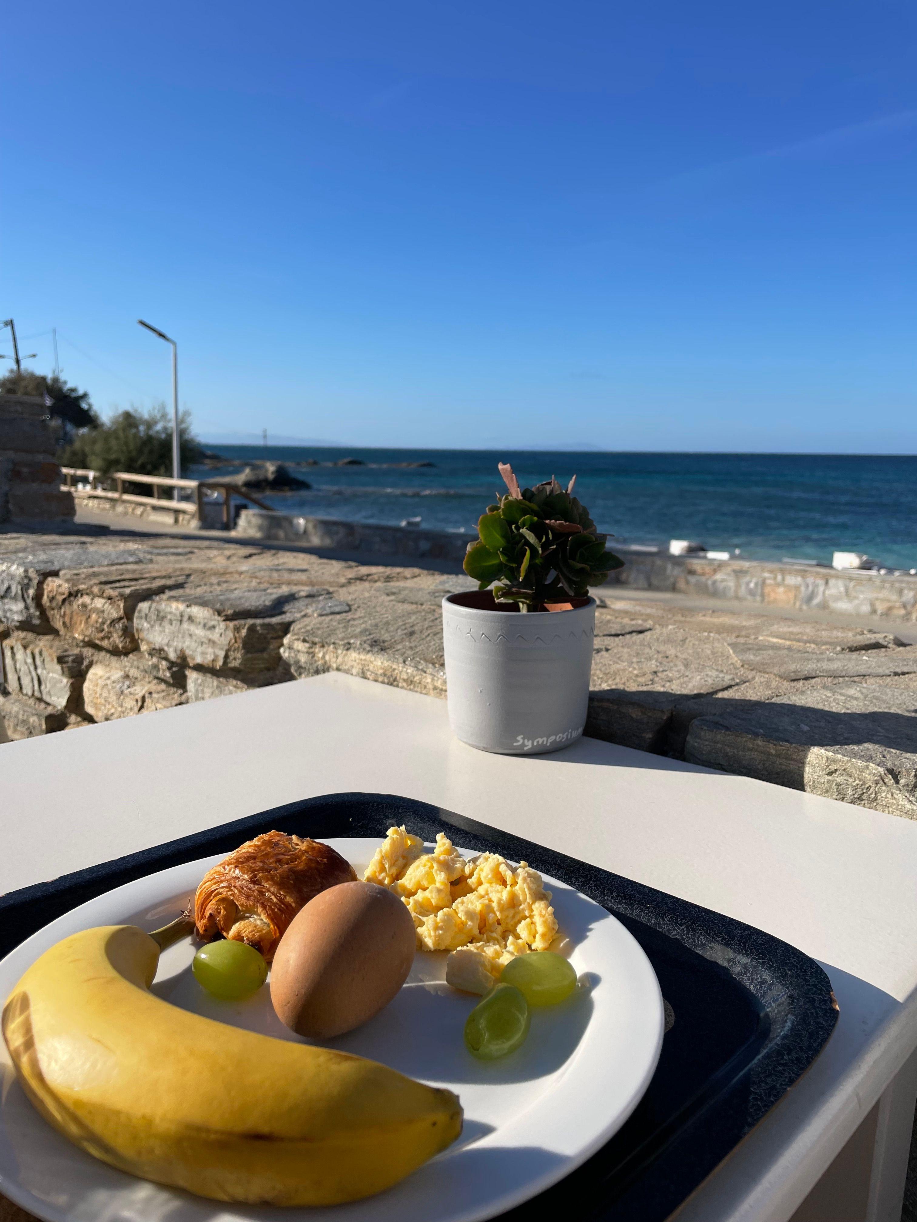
<question>What's the z-distance of the scrambled egg at column 466, row 898 from the camera?</question>
<answer>0.413 m</answer>
<question>Hey, which is nearer the camera, the croissant at column 265, row 889 or the white ceramic pot at column 516, row 673?</question>
<answer>the croissant</answer>
<question>Distance from camera to the brown egg at column 341, row 959: does it exceed 0.2 m? Answer yes or no.</question>
<answer>yes</answer>
